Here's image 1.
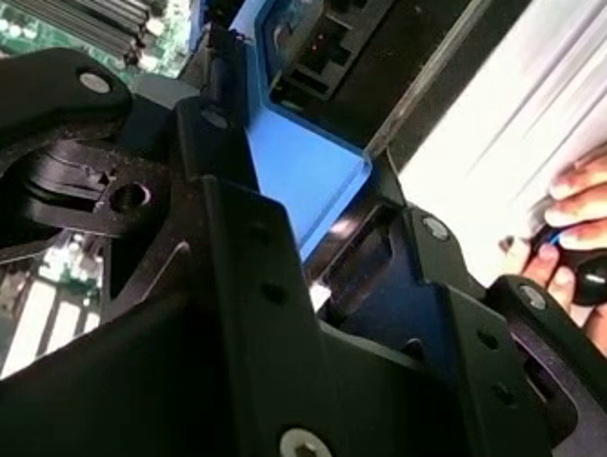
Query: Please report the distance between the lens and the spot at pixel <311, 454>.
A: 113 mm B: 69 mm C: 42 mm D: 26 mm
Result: B: 69 mm
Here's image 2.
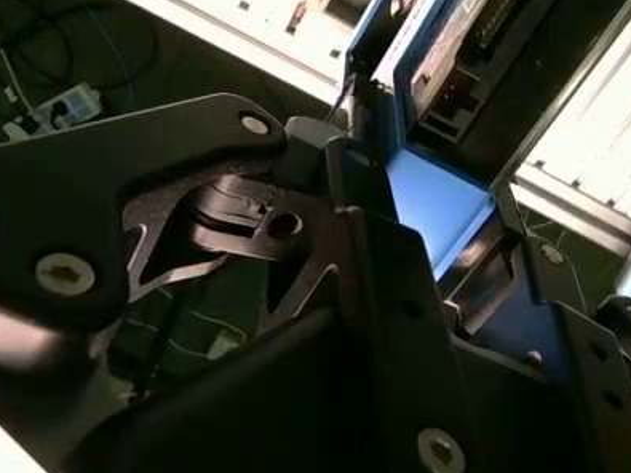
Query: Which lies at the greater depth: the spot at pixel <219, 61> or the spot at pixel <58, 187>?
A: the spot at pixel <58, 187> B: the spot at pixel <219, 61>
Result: B: the spot at pixel <219, 61>
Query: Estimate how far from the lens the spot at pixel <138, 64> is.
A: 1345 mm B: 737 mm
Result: A: 1345 mm
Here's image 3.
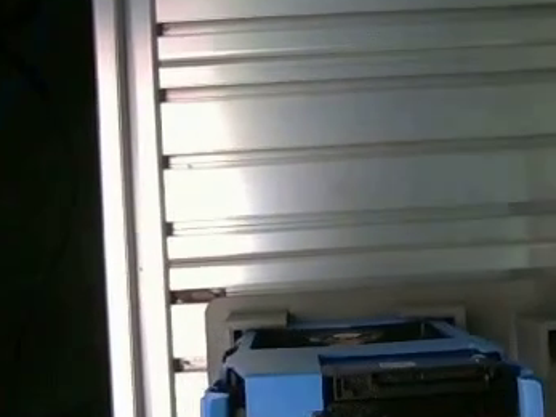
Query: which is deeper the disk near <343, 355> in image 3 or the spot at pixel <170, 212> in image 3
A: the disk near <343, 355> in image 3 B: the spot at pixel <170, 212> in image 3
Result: B: the spot at pixel <170, 212> in image 3
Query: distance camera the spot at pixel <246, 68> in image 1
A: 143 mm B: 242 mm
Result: A: 143 mm
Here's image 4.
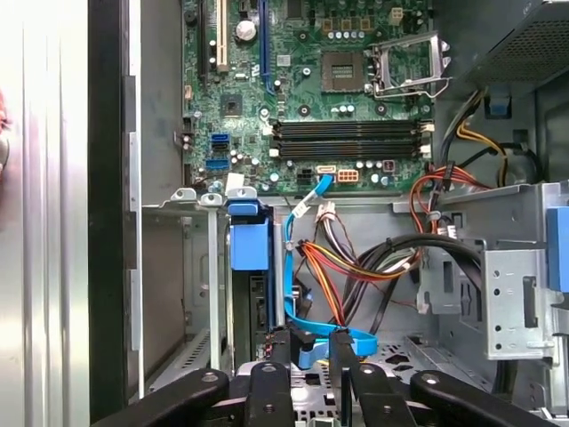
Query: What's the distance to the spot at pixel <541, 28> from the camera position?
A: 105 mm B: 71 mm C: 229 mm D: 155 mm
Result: C: 229 mm
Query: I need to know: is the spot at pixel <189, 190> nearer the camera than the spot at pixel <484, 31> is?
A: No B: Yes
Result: B: Yes
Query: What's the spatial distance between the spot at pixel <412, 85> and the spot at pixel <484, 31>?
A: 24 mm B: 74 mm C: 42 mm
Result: B: 74 mm
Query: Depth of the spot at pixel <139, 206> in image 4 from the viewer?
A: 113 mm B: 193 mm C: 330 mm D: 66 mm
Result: B: 193 mm
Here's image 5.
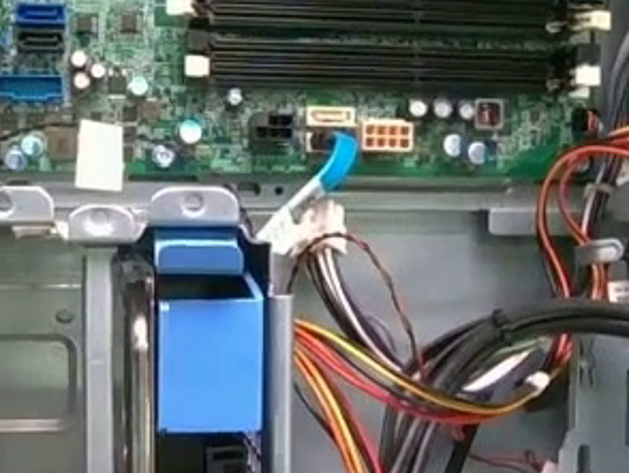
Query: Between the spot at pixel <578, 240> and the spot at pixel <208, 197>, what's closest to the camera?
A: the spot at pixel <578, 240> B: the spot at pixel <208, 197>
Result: B: the spot at pixel <208, 197>
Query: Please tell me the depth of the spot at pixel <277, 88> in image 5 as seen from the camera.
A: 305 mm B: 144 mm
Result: A: 305 mm
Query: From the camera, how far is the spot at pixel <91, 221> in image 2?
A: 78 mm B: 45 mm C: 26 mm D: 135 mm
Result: A: 78 mm
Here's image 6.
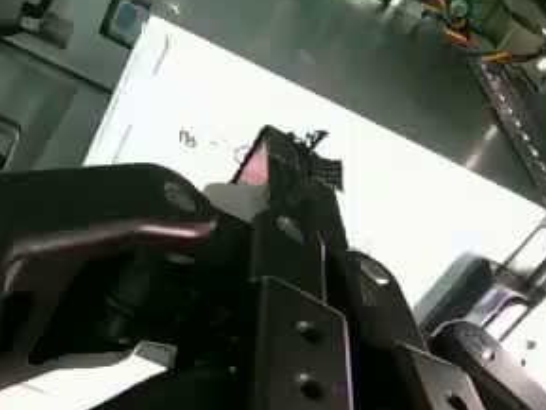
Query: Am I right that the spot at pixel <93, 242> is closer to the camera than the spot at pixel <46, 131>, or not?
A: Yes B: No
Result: A: Yes
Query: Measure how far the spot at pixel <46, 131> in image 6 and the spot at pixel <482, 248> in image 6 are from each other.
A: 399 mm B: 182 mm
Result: B: 182 mm
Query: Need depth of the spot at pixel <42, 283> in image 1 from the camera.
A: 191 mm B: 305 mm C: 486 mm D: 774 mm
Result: C: 486 mm
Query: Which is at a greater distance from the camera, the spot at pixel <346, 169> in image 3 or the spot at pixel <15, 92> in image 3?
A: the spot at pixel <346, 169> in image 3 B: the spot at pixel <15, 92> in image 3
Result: B: the spot at pixel <15, 92> in image 3
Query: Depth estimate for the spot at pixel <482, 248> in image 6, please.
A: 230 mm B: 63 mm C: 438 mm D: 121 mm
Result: A: 230 mm
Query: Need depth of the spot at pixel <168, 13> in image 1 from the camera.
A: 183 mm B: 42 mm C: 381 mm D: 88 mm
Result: C: 381 mm
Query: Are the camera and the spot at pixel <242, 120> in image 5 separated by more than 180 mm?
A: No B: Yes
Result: B: Yes
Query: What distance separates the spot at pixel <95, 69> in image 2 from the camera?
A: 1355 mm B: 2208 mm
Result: A: 1355 mm
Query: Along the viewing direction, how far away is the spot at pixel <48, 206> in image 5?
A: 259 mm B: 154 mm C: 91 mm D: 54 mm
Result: B: 154 mm
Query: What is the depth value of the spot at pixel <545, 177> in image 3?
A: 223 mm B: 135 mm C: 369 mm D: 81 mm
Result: C: 369 mm
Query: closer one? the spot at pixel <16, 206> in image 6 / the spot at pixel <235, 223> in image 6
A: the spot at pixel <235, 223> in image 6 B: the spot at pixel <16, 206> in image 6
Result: B: the spot at pixel <16, 206> in image 6
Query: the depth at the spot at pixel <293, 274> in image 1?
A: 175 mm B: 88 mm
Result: B: 88 mm
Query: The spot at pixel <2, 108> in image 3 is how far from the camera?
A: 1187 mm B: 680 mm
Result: A: 1187 mm
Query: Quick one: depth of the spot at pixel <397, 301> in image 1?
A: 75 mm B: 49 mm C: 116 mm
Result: C: 116 mm
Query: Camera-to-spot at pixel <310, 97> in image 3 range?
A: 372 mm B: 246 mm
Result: A: 372 mm
